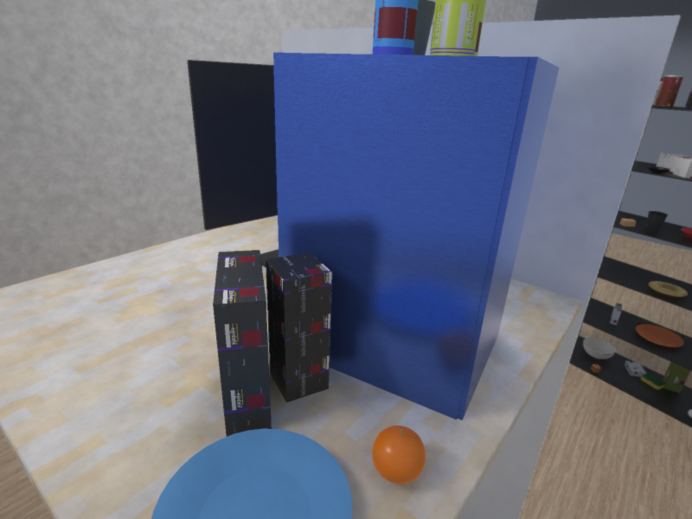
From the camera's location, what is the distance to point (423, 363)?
59.5 cm

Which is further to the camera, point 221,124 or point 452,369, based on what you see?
point 221,124

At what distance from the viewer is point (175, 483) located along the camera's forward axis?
0.468 meters

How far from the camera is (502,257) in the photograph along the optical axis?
54.6cm

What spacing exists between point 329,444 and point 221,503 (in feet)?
0.493

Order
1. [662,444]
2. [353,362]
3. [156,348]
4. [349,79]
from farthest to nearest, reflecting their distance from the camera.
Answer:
[662,444] > [156,348] > [353,362] > [349,79]

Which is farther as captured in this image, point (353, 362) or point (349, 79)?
point (353, 362)

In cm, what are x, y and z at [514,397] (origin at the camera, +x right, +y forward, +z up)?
(26.5, 64.7, -21.7)

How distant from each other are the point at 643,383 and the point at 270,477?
229.0 cm

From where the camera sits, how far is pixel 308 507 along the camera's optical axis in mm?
464

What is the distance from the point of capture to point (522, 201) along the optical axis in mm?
612

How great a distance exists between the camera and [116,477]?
1.614 ft

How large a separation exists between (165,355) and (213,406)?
16.2 cm

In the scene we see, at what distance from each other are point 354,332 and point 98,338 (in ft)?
1.544

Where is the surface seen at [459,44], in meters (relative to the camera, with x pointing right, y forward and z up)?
(0.152, 0.548, 0.286)

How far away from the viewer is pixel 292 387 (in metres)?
0.610

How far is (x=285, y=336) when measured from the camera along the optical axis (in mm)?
568
